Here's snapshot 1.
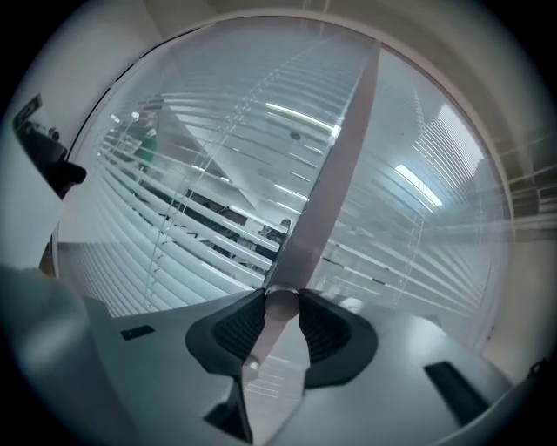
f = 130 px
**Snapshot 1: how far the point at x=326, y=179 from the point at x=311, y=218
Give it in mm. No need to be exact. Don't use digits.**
Forty-two millimetres

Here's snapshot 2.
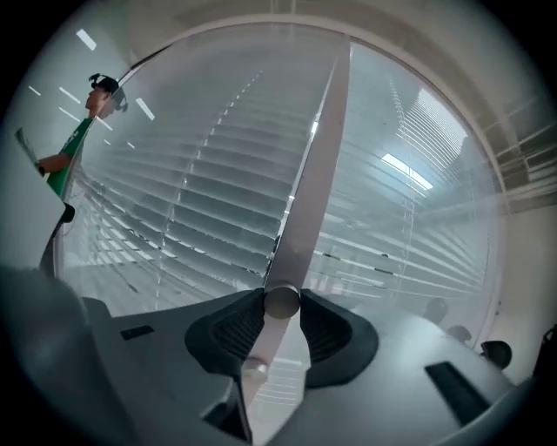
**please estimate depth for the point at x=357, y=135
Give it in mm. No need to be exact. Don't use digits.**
One hundred fifty-two millimetres

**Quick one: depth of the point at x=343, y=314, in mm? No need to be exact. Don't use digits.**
Sixty-four millimetres

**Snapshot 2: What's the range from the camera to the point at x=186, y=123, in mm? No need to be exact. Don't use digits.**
One hundred fifty-five millimetres

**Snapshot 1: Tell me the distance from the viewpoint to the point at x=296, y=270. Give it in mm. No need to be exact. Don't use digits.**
One hundred sixteen millimetres

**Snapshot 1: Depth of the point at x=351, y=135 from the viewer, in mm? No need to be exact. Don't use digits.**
One hundred twenty-three millimetres

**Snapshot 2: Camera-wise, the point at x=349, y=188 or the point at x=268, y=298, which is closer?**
The point at x=268, y=298

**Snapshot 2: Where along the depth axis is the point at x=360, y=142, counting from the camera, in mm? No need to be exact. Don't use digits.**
One hundred fifty-one millimetres

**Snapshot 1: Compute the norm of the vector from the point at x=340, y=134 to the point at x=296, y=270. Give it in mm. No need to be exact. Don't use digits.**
One hundred fifty-two millimetres

